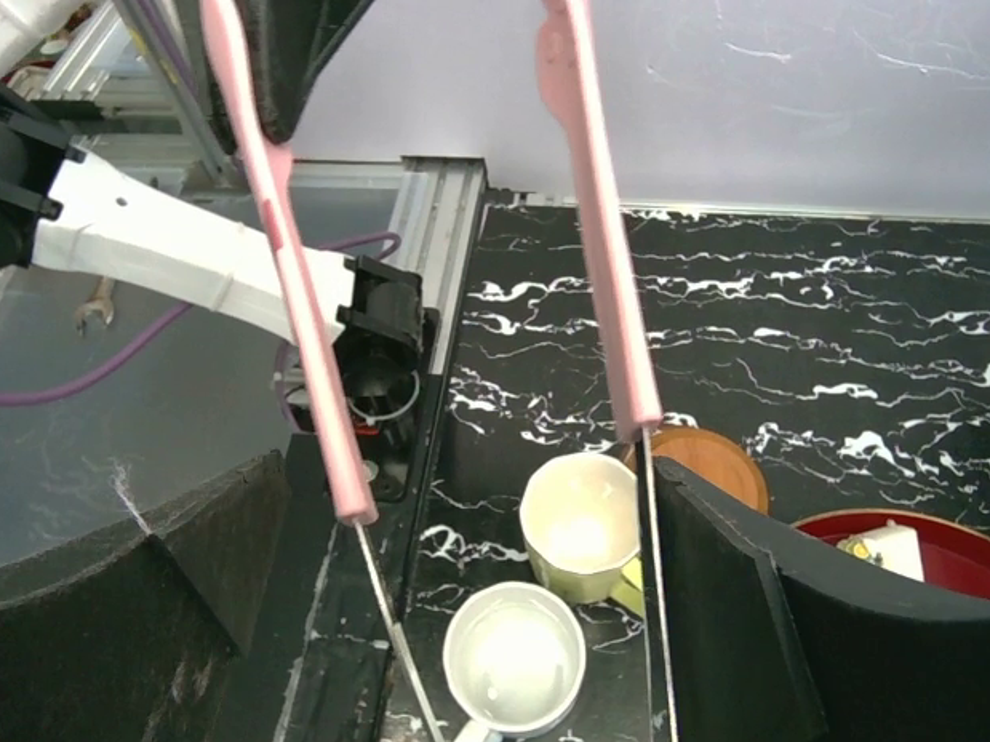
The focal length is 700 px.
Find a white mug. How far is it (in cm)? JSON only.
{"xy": [517, 638], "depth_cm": 45.2}
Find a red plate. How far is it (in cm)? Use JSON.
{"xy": [973, 566], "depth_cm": 50.3}
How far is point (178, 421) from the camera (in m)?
0.638
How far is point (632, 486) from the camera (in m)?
0.449
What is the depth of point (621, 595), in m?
0.475
